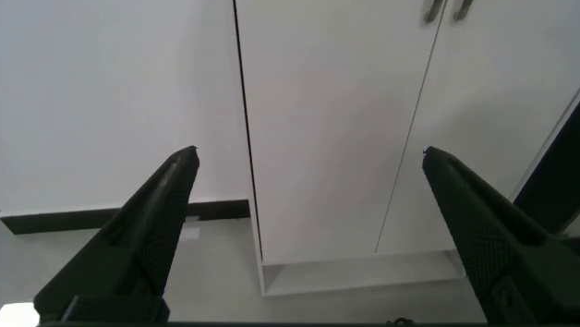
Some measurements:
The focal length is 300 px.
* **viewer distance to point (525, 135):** 36.0cm
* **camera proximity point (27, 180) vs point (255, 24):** point (255, 24)
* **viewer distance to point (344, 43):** 26.5cm
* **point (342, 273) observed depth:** 51.4cm
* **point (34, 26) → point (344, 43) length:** 39.7cm
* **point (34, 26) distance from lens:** 38.3cm
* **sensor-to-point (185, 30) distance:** 40.4cm
